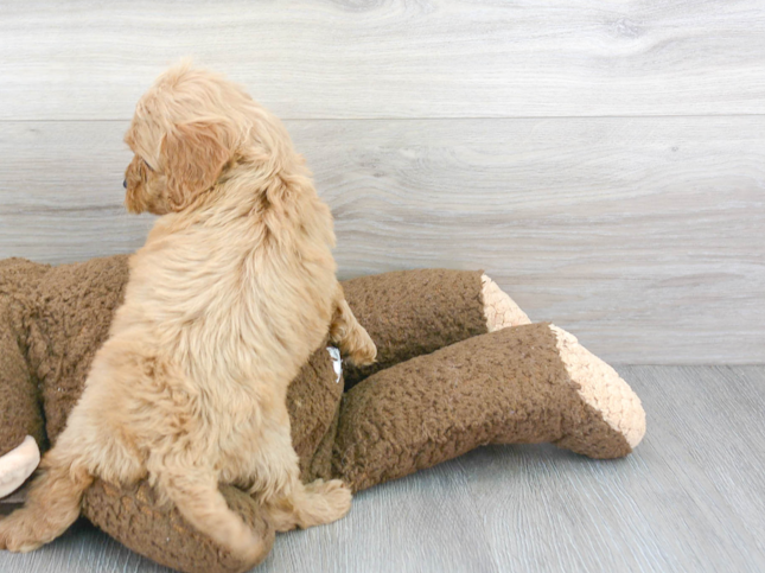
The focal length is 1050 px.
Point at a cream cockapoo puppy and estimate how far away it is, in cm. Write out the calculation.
Pixel: (205, 326)
Edges: (170, 497), (252, 99)
Size in pixels = √((252 − 170)² + (497 − 99)²) = 406 px
Physical size ≈ 29.4 cm
Distance from the camera = focal length × physical size / size in pixels = 1050 × 29.4 / 406 = 76.0 cm
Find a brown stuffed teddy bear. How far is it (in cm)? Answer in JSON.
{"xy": [37, 337], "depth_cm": 81.5}
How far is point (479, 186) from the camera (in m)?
1.01
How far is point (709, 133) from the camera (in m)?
0.99
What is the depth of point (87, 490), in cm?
76.9
